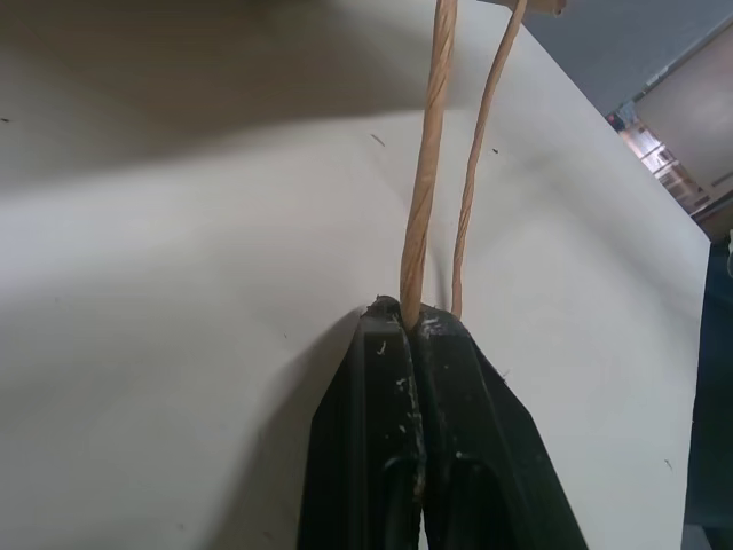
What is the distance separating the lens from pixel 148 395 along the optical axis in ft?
0.24

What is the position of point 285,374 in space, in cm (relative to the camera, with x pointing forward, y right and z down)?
(8.7, -1.6, 1.9)

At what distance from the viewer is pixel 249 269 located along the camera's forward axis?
94 mm

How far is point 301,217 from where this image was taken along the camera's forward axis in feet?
0.36

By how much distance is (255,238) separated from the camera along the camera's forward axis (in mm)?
99

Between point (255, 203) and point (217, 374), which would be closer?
point (217, 374)

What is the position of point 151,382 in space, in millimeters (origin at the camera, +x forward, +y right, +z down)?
(74, -36, 17)

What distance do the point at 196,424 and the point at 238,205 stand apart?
48 mm

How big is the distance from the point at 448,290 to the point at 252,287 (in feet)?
0.18

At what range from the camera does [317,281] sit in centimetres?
10.2

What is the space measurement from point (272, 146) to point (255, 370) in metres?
0.06

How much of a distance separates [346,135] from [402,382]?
0.10 m

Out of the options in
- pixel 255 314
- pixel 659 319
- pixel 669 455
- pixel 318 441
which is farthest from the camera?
pixel 659 319

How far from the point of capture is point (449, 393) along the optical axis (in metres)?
0.06

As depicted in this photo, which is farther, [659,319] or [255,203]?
[659,319]

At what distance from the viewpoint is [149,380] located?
0.243 feet

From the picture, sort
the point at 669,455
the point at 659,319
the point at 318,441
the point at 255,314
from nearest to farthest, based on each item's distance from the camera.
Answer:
the point at 318,441 < the point at 255,314 < the point at 669,455 < the point at 659,319

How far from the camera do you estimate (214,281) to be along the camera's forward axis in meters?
0.09

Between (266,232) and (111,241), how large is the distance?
0.03m

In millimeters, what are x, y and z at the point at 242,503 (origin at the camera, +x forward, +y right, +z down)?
(72, -20, 37)

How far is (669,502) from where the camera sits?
13.7cm

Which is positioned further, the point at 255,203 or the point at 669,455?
the point at 669,455

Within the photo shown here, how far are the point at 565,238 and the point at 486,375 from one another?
0.15 metres
